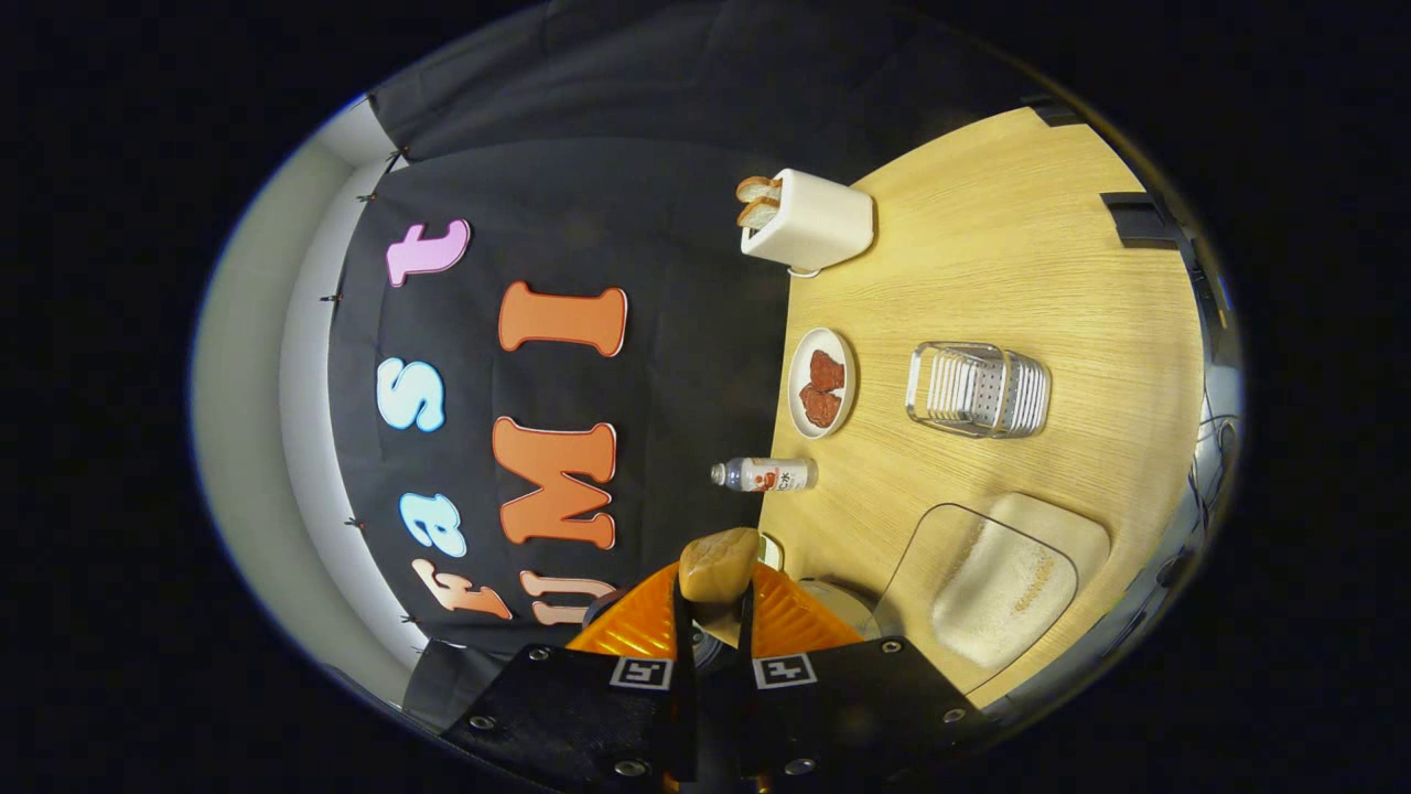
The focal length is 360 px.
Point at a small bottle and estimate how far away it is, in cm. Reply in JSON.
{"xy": [765, 475], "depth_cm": 57.7}
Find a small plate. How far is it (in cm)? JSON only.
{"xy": [846, 386], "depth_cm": 49.4}
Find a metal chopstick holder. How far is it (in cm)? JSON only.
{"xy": [979, 388], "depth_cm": 25.3}
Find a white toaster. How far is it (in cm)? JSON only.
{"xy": [811, 222], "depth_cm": 39.4}
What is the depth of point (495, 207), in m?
0.61
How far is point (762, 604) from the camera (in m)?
0.10
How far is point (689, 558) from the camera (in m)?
0.11
